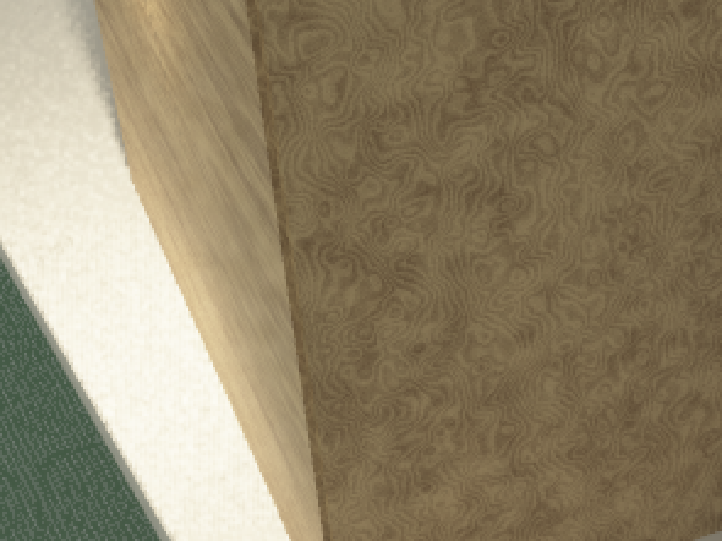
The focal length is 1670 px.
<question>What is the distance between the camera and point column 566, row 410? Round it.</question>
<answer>80 cm</answer>
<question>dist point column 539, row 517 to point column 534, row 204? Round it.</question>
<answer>20 cm</answer>
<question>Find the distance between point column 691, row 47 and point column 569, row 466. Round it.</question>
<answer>23 cm</answer>
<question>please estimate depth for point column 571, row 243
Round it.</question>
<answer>73 cm</answer>
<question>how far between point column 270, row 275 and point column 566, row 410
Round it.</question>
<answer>17 cm</answer>
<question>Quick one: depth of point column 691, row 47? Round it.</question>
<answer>69 cm</answer>
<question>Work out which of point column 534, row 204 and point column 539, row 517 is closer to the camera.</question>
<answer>Point column 534, row 204</answer>
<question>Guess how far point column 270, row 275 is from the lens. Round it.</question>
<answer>73 cm</answer>
